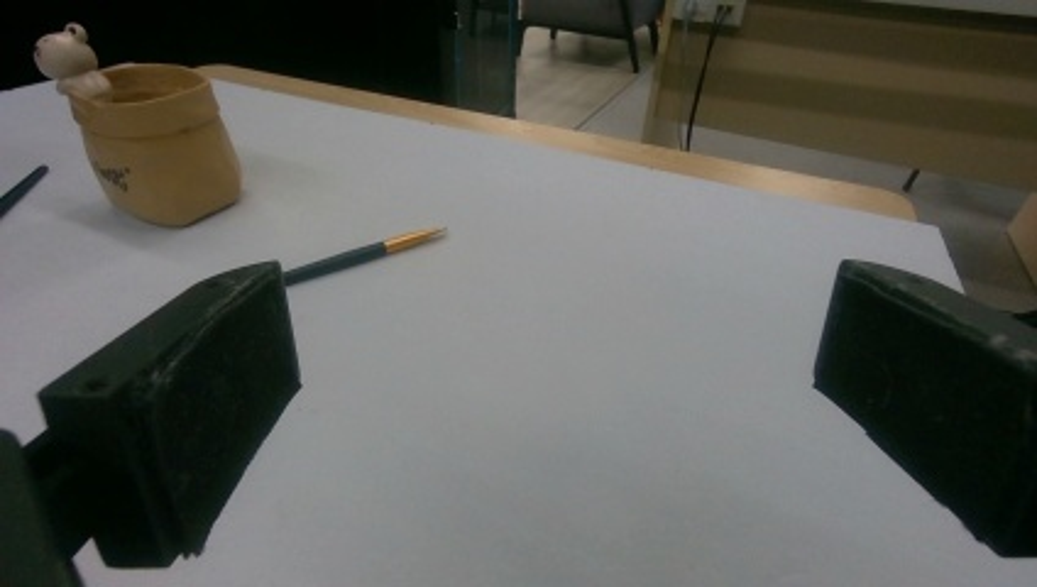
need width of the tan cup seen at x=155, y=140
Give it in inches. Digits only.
3.0
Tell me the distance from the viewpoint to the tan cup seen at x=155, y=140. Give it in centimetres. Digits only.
29.4
